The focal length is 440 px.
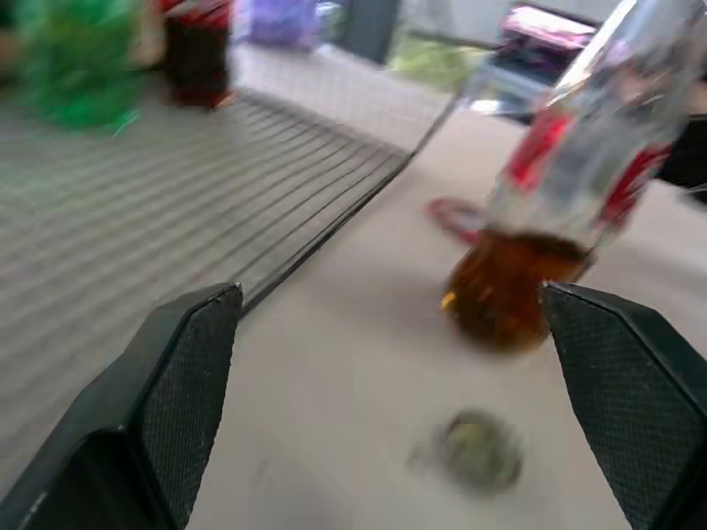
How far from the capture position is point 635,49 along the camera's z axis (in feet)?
0.500

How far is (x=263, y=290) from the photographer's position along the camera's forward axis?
20.0 cm

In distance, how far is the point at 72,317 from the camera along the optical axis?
0.161 metres

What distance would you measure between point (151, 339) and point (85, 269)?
138mm

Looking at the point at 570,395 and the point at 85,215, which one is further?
the point at 85,215

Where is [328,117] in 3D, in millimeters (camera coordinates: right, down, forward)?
(-24, -142, 413)

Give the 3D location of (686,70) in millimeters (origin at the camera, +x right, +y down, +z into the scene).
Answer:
(115, -68, 149)

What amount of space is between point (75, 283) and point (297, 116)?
0.896 ft

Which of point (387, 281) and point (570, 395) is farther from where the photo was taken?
point (387, 281)

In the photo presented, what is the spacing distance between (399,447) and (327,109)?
1.164ft

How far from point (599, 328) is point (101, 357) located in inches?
5.96

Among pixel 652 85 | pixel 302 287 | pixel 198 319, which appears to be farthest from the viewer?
pixel 302 287

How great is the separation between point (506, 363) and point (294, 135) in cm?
25.6

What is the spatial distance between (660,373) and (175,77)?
0.362 meters

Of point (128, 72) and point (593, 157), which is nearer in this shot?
point (593, 157)

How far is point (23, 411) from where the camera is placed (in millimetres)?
129

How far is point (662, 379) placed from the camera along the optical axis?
0.063 metres

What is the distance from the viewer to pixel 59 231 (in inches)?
7.80

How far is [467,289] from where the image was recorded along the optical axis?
0.211m

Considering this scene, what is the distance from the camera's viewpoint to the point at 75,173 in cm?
24.0

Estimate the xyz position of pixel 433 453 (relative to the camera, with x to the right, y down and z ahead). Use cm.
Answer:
(2.8, 6.5, 15.1)

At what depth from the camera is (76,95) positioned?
25.3 cm

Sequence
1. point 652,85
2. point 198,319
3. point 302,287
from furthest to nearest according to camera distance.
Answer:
point 302,287 → point 652,85 → point 198,319
